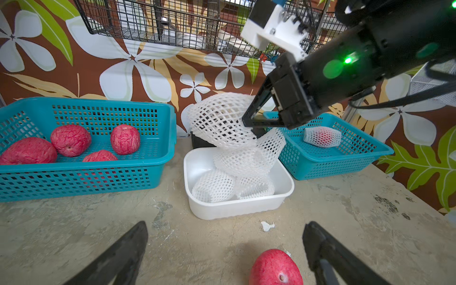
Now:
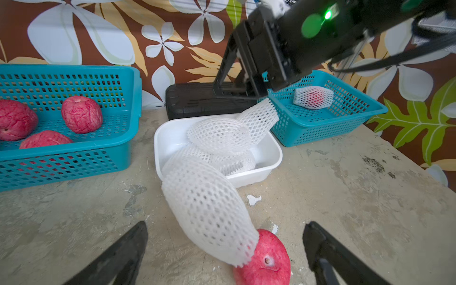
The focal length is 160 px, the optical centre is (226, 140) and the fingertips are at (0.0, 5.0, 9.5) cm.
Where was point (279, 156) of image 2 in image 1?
[291, 185]
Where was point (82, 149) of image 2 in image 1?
[130, 165]
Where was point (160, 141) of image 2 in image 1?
[188, 165]
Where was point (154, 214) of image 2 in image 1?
[178, 229]
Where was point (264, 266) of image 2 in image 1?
[279, 281]
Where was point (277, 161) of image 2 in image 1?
[289, 190]
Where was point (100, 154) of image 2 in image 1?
[142, 171]
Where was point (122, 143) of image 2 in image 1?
[161, 163]
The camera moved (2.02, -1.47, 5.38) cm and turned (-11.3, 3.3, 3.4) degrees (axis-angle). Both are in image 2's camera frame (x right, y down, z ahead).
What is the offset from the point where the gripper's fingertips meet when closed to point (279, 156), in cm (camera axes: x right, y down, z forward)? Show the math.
In image 1: (291, 185)
Lens distortion: small
Without the rotation = (291, 185) rotated by (11.3, -3.3, -3.4) degrees = (280, 148)
Parallax in y = 148 - 156 = -8 px, too small to triangulate
Depth ~ 31.9 cm
Right of the camera ~ 10.5 cm
Down from the camera ~ 2.9 cm
From the fingertips = (right, down, depth) - fingertips = (10.5, 2.9, 31.9) - (0.0, 5.0, 9.5) = (10.5, -2.1, 22.4) cm
Between the fingers? no
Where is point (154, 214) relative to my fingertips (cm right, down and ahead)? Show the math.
In image 1: (178, 229)
Lens distortion: small
Without the rotation = (178, 229) rotated by (11.3, -3.3, -3.4) degrees = (176, 195)
Parallax in x = 176 - 154 = 22 px
Pixels from centre = 176 - 226 = -50 px
Depth = (focal length * move right - pixels from centre * move ahead) / parallax = (160 * 2.02 - (-50) * 5.38) / 22 = (323.2 - (-269)) / 22 = 592.2 / 22 = 26.9 cm
Right of the camera ~ -12.2 cm
Down from the camera ~ 11.6 cm
From the fingertips = (right, down, depth) - fingertips = (-12.2, 11.6, 26.9) - (0.0, 5.0, 9.5) = (-12.2, 6.6, 17.4) cm
Between the fingers? no
